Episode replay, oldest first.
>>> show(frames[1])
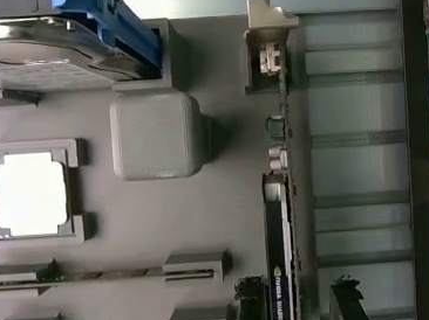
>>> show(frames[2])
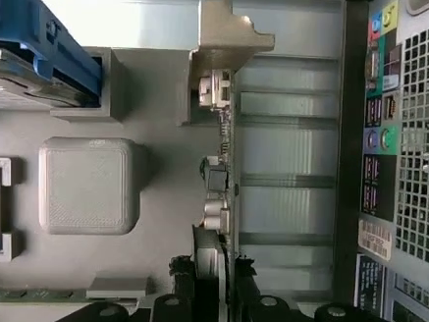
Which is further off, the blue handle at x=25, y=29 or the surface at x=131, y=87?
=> surface at x=131, y=87
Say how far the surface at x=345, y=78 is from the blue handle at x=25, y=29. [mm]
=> 199
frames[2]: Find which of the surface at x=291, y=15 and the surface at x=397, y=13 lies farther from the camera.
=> surface at x=291, y=15
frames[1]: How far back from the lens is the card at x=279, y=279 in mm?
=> 223
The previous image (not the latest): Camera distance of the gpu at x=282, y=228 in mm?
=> 221
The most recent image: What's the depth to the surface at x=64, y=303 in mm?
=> 227
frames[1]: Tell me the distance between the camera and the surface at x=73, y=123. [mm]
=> 306
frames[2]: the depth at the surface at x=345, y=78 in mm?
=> 247
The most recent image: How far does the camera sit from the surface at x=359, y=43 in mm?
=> 246
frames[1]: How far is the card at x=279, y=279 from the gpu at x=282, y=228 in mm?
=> 26
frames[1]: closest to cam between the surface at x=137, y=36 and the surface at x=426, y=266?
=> surface at x=137, y=36
